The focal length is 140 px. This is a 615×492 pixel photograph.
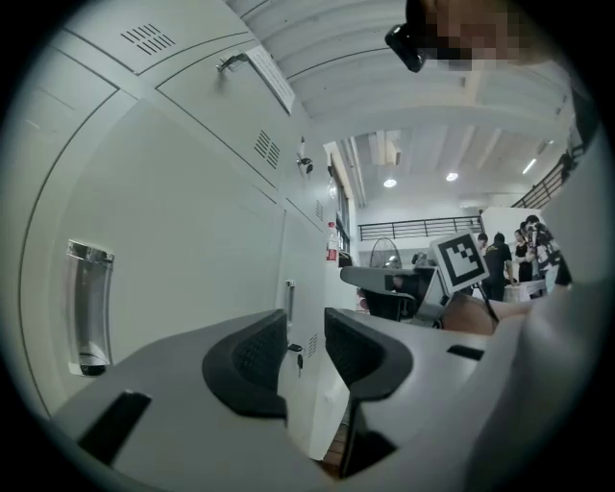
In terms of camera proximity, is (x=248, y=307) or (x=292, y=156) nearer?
(x=248, y=307)

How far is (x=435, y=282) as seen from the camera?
12.4cm

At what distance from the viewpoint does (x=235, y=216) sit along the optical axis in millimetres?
192

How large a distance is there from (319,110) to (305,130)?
1.282m

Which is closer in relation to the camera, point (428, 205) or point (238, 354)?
point (238, 354)

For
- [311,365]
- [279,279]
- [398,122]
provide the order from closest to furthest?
[279,279], [311,365], [398,122]

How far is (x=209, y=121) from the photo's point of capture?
141 mm

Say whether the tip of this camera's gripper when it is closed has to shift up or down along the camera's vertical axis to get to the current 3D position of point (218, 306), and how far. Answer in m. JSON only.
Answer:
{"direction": "down", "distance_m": 0.026}

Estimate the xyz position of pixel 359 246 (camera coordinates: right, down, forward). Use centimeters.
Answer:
(249.9, 17.2, 656.6)

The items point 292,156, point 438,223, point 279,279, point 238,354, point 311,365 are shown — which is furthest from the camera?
point 438,223

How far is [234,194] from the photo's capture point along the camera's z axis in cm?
19.1

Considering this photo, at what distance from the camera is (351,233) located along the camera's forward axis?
584.8 centimetres

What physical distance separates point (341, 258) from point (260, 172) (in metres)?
2.048

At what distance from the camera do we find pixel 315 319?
418mm

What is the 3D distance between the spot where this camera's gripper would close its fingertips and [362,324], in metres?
0.040

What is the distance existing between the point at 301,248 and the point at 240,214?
0.633ft

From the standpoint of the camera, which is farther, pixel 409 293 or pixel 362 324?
pixel 409 293

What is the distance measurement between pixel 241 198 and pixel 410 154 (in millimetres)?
5818

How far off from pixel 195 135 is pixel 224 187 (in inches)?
3.10

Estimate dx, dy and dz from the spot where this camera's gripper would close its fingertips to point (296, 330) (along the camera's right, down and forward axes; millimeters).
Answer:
(-32, 155, 205)

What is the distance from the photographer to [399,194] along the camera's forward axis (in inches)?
221.73

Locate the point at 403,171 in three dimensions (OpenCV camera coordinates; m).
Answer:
(3.627, -2.685, 4.547)

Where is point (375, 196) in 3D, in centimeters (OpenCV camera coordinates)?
(315.3, -213.1, 613.9)

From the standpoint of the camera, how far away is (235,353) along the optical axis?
5.7 centimetres

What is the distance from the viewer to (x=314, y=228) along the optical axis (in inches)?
17.97

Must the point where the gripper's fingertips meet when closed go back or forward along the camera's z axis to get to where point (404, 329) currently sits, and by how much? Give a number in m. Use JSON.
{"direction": "back", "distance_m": 0.043}

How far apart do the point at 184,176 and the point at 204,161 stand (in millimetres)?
34
